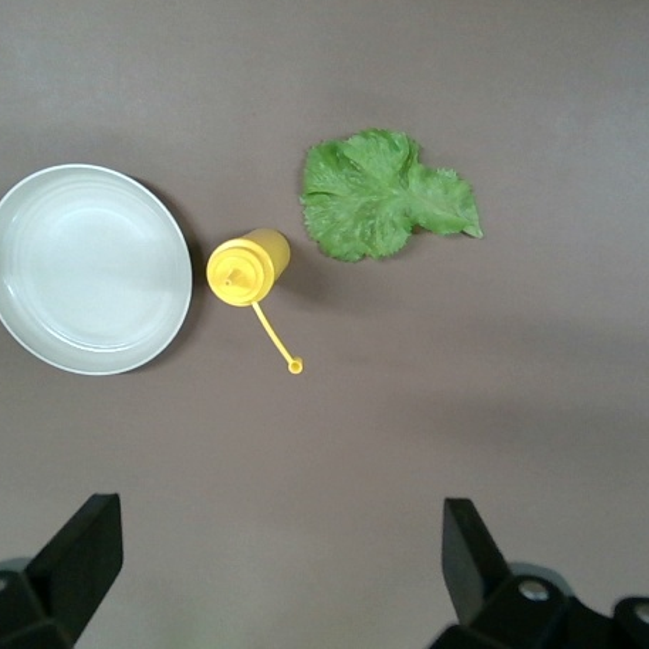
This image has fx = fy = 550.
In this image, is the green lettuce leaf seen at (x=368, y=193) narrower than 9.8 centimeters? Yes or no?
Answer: No.
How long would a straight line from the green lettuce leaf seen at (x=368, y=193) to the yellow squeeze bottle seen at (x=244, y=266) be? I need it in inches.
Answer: Looks like 6.7 inches.
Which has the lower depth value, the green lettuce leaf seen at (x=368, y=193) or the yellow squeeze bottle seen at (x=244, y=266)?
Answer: That would be the yellow squeeze bottle.
